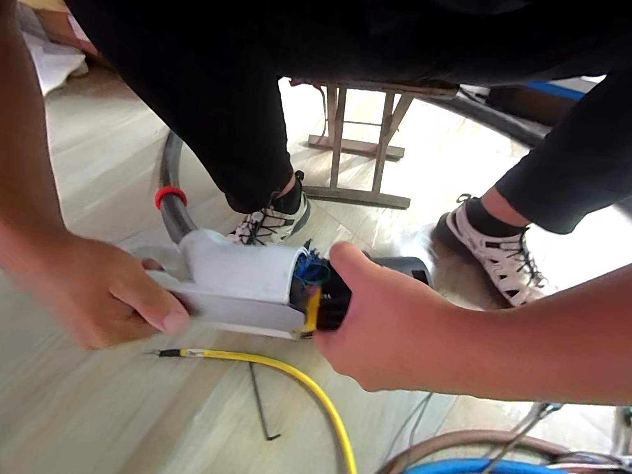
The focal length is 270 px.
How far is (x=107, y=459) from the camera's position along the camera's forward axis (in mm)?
342

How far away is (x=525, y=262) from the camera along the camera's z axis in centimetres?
47.8

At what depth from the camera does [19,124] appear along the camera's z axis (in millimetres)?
220

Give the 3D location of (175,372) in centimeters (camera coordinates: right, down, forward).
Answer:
(-20.6, 19.9, 40.1)

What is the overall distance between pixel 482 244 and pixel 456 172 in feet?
1.969

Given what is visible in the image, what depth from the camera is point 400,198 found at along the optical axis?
64.5cm

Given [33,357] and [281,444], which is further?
[33,357]

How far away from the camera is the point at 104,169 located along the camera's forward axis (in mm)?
669

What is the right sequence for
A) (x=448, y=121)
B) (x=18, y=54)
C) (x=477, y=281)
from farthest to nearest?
1. (x=448, y=121)
2. (x=477, y=281)
3. (x=18, y=54)

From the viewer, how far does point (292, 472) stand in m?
0.342

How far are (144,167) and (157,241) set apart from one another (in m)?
0.249

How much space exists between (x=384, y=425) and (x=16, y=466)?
1.514 ft

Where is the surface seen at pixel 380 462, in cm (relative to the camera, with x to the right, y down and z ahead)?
(8.2, 28.7, 34.8)

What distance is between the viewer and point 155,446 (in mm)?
351

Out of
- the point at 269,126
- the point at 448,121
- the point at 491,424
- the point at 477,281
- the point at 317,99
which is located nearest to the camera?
the point at 269,126

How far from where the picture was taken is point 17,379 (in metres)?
0.382

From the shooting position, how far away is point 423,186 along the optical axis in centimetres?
107.1

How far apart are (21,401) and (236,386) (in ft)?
0.922

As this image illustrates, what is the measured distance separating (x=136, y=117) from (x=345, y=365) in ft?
3.133

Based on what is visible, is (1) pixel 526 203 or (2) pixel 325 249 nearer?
(1) pixel 526 203

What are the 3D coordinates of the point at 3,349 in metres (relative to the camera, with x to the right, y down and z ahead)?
(-0.459, 0.165, 0.402)

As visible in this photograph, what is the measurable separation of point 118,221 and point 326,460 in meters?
0.563

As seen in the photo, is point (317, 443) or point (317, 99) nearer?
point (317, 443)
